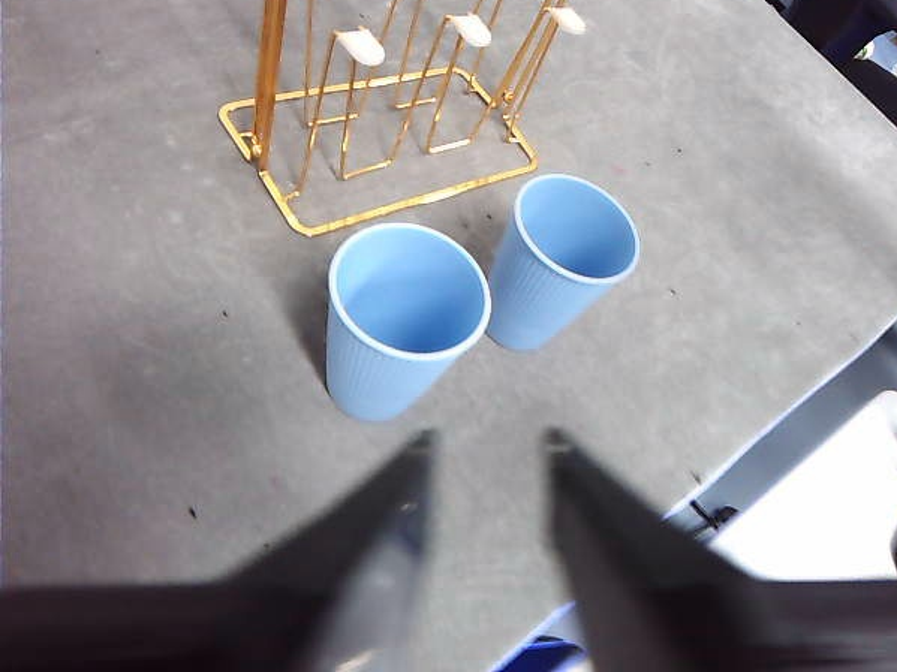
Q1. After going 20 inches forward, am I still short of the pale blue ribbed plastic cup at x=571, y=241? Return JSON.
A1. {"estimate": false}

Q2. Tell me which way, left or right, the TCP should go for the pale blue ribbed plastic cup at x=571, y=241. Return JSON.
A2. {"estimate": "right"}

